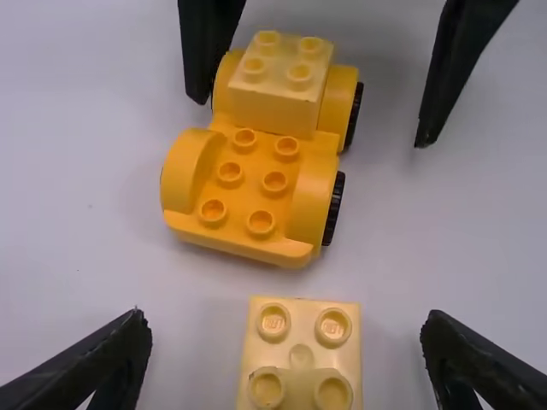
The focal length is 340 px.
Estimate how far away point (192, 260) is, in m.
0.124
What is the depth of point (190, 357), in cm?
10.7
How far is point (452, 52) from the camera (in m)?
0.110
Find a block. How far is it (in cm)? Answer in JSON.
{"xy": [301, 362], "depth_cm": 8.5}
